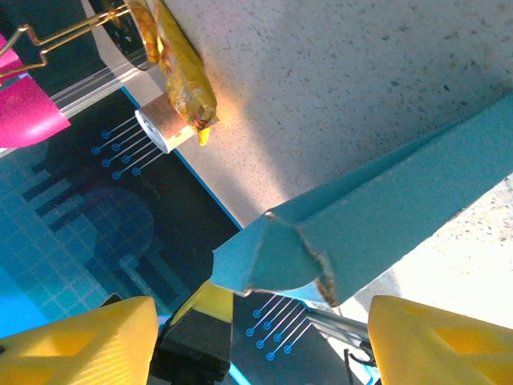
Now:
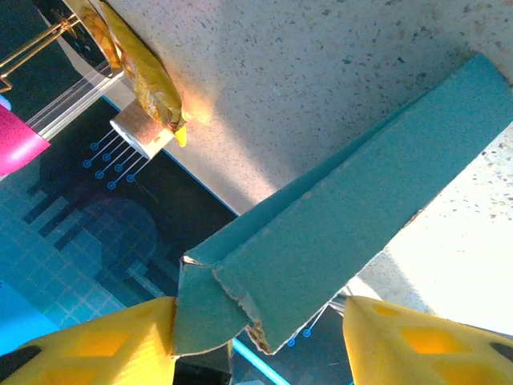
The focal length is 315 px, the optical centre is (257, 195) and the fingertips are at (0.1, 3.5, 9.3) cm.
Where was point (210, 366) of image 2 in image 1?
[210, 353]
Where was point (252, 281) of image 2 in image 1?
[329, 241]
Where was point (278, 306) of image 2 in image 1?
[348, 267]
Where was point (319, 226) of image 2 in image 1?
[384, 206]
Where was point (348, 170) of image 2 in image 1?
[412, 166]
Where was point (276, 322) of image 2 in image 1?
[345, 280]
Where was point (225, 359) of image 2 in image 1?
[227, 348]
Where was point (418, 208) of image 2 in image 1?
[462, 207]
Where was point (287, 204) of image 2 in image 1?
[357, 185]
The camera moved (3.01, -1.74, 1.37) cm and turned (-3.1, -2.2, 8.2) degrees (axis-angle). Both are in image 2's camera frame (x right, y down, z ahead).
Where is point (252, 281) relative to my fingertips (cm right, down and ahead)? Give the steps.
Match in image 1: (329, 241)
Lens distortion: small
Without the rotation = (329, 241) rotated by (3.1, 2.2, -8.2) degrees = (346, 213)
Shift in x = 346 - 252 = 94 px
Pixels from centre = 346 - 257 = 89 px
Depth = (focal length × move right - pixels from centre × move ahead) / shift = (315 × 3.01 - 89 × 1.37) / 94 = (948.15 - 121.93) / 94 = 826.22 / 94 = 8.8 cm
Right of the camera = (x - centre x) × depth / focal length = (252 - 257) × 8.8 / 315 = -0.1 cm
Down from the camera = (y - centre y) × depth / focal length = (281 - 195) × 8.8 / 315 = 2.4 cm
From the fingertips = (right, down, depth) - fingertips = (-0.1, 2.4, 8.8) - (0.1, 3.5, 9.3) = (-0.2, -1.1, -0.5) cm
Between the fingers? maybe
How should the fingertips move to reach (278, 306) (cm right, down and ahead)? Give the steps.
Match in image 1: (348, 267)
Lens distortion: small
Without the rotation = (348, 267) rotated by (3.1, 2.2, -8.2) degrees = (368, 236)
Shift in x = 368 - 278 = 90 px
Pixels from centre = 368 - 257 = 111 px
Depth = (focal length × move right - pixels from centre × move ahead) / shift = (315 × 3.01 - 111 × 1.37) / 90 = (948.15 - 152.07) / 90 = 796.08 / 90 = 8.8 cm
Right of the camera = (x - centre x) × depth / focal length = (278 - 257) × 8.8 / 315 = 0.6 cm
Down from the camera = (y - centre y) × depth / focal length = (306 - 195) × 8.8 / 315 = 3.1 cm
From the fingertips = (right, down, depth) - fingertips = (0.6, 3.1, 8.8) - (0.1, 3.5, 9.3) = (0.5, -0.4, -0.5) cm
Between the fingers? yes
